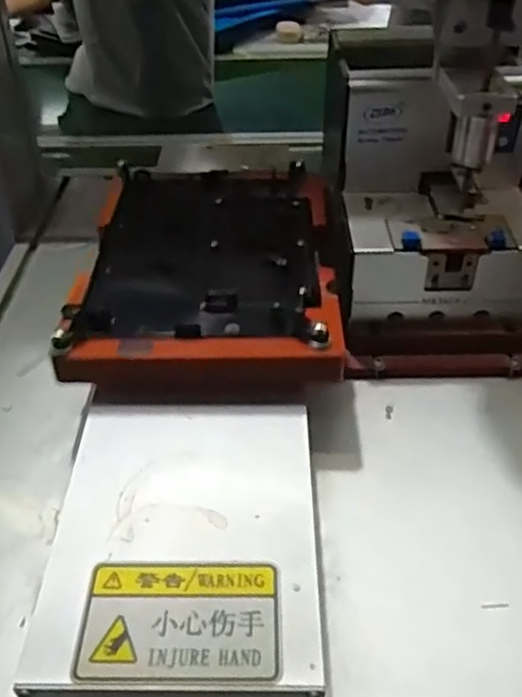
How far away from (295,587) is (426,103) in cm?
30.6

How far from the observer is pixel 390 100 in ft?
1.392

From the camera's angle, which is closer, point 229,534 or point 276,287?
point 229,534

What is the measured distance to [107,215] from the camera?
0.473m

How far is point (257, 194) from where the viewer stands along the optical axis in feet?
1.613

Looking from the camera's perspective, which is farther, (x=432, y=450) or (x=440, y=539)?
(x=432, y=450)

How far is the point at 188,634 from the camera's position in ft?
0.909

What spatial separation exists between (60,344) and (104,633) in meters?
0.156

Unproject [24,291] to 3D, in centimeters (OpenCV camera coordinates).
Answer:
(-18.3, -4.4, 52.0)

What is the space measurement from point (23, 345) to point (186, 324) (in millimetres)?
164

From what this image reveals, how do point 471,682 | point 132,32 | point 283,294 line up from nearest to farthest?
point 471,682
point 283,294
point 132,32

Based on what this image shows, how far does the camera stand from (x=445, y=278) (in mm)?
418

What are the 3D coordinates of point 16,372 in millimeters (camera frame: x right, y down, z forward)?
(-164, 16, 451)

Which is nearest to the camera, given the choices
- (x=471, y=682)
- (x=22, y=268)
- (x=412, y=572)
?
(x=471, y=682)

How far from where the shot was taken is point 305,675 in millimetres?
264

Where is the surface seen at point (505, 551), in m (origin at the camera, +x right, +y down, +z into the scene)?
(0.123, 0.102, 0.345)

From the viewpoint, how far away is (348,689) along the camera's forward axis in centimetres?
29.0

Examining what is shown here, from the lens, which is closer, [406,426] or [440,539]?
[440,539]

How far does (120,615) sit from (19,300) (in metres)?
0.302

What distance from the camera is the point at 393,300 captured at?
1.411 ft

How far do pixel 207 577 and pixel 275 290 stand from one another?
173 mm

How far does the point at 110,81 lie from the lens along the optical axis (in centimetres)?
121.4

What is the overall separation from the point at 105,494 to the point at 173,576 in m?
0.056
